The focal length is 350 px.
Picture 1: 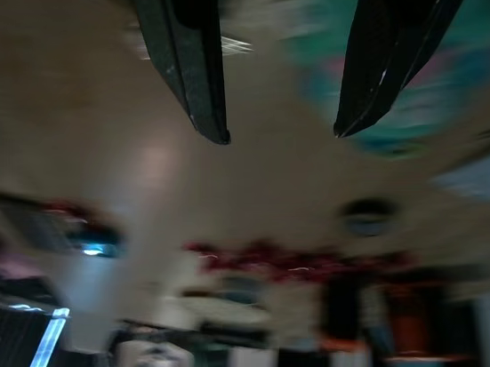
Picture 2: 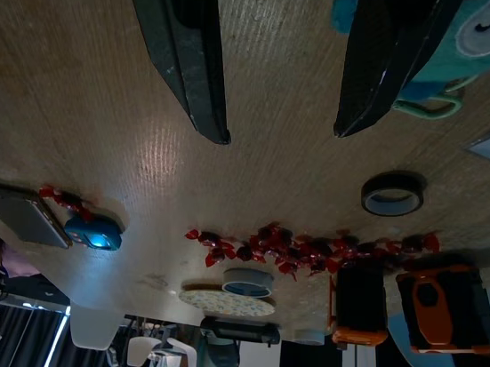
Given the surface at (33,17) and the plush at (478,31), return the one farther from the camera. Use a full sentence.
In terms of distance to the camera, between the surface at (33,17) and the plush at (478,31) the larger belongs to the surface at (33,17).
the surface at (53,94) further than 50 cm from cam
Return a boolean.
False
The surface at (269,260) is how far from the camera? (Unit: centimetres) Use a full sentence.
The distance from the camera to the surface at (269,260) is 48.4 cm.
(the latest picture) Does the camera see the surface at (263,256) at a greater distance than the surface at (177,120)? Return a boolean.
True
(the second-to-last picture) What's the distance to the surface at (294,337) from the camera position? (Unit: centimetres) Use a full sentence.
The distance between the lens and the surface at (294,337) is 91.0 cm.
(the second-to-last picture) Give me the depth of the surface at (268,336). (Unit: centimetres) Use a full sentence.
The camera sees the surface at (268,336) at a depth of 91.4 cm.
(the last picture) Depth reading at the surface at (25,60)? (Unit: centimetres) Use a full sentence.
The camera is separated from the surface at (25,60) by 22.6 cm.
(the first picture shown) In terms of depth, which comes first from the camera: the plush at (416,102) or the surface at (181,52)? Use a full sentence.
Of the plush at (416,102) and the surface at (181,52), nearest the camera position is the surface at (181,52).
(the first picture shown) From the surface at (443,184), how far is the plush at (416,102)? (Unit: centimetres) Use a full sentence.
As the crow flies, the surface at (443,184) to the plush at (416,102) is 14.7 cm.
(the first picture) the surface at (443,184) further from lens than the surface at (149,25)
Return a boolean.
True
